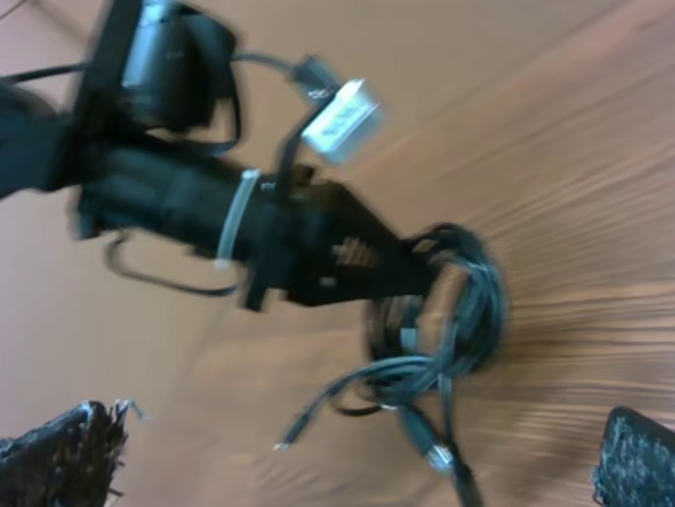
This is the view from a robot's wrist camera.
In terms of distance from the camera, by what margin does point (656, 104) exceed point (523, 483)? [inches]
3.6 inches

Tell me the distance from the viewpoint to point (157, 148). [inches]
10.6 inches

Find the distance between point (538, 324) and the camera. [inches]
13.7 inches

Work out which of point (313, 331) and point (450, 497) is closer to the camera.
Point (450, 497)

